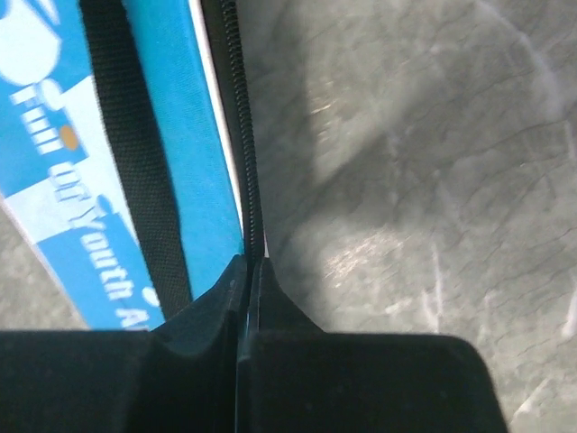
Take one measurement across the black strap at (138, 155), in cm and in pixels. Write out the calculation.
Physical span ~ 2.1 cm
Opposite edges: (115, 161), (162, 149)
Apparent span = sqrt((162 - 115)**2 + (161 - 149)**2) = 49 px
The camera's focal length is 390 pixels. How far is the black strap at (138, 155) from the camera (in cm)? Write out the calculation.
Depth = focal length * physical span / apparent span = 390 * 2.1 / 49 = 16.7 cm
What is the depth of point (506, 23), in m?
0.108
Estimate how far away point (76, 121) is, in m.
0.170
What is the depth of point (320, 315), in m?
0.181
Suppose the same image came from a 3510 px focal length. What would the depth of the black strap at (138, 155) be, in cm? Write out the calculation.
Depth = focal length * physical span / apparent span = 3510 * 2.1 / 49 = 150.4 cm
